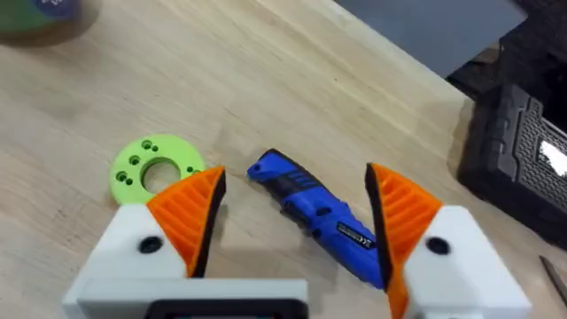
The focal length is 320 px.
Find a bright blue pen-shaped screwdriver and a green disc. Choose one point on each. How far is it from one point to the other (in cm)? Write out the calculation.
Bright blue pen-shaped screwdriver: at (314, 217), depth ≈ 34.2 cm
Green disc: at (155, 168), depth ≈ 33.6 cm
Gap across the image ≈ 17.4 cm
Depth gap = 34.2 − 33.6 = 0.6 cm
Total distance = √(gap across the image² + depth gap²) = √(17.4² + 0.6²) = 17.4 cm
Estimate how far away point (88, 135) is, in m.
0.328
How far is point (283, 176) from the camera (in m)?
0.346
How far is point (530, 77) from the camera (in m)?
1.953
